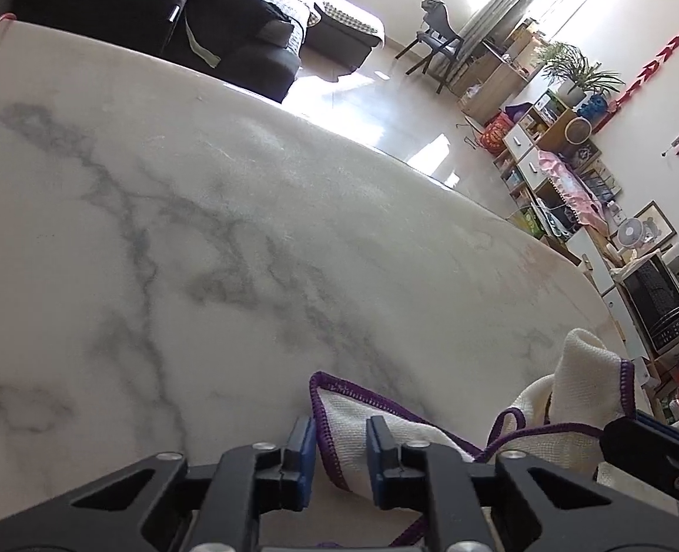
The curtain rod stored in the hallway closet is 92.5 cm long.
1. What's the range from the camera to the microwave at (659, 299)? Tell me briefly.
About 168.5 centimetres.
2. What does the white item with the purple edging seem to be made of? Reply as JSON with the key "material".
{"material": "fabric"}
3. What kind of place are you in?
A room in a home
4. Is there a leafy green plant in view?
Yes, there is a leafy green plant in the background.
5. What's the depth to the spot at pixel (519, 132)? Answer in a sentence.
It's roughly 321.4 centimetres from the lens.
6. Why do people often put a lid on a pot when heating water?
A lid keeps heat and steam in, so the water boils sooner.
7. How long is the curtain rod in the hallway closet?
The curtain rod in the hallway closet is 92.5 cm long.
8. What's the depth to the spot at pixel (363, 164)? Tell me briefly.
Depth: 35.0 centimetres.
